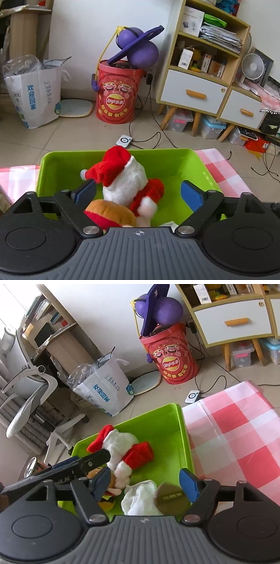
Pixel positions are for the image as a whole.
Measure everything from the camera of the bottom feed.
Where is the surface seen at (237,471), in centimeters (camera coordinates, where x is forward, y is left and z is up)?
(19.2, -13.9, -6.6)

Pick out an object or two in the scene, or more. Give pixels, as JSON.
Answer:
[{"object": "brown plush", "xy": [169, 498]}]

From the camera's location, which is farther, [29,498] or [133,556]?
[29,498]

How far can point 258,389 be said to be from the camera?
10.16 inches

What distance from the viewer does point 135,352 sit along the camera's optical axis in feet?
3.693

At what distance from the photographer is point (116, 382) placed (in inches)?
40.53

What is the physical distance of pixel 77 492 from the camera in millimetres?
74

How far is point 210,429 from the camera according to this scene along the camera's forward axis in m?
0.268

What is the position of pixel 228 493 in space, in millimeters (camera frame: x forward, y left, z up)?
(76, -51, -39)

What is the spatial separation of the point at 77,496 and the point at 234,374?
3.028 feet

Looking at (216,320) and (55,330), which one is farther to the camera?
(55,330)

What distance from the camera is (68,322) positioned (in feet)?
3.275

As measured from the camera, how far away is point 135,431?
0.310m

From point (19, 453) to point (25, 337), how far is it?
4.335 ft

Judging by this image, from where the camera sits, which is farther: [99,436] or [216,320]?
[216,320]

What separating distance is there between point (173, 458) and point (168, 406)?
89 millimetres

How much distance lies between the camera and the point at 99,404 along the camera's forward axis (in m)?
1.081

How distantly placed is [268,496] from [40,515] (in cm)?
23.5
